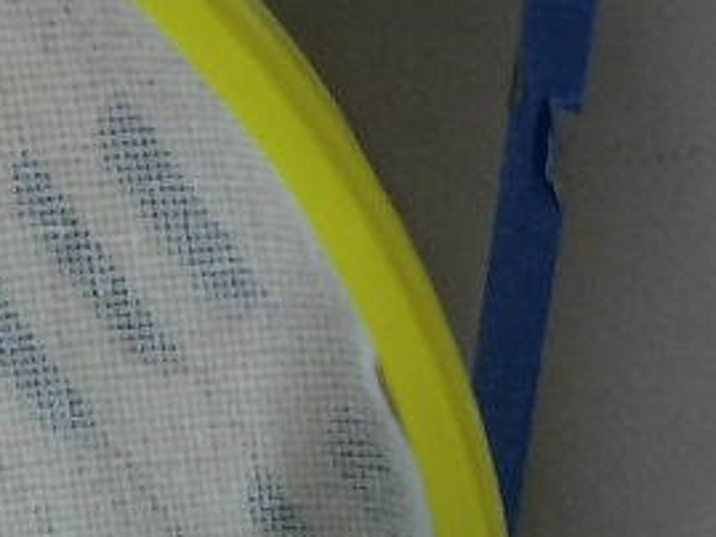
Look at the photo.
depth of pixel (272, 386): 15.5 cm
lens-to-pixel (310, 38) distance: 17.2 cm
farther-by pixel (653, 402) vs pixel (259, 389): 3.3 cm
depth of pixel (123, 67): 14.4 cm
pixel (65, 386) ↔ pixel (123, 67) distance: 4.2 cm
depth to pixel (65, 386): 15.5 cm
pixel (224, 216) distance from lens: 14.8 cm
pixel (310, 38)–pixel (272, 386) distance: 5.0 cm
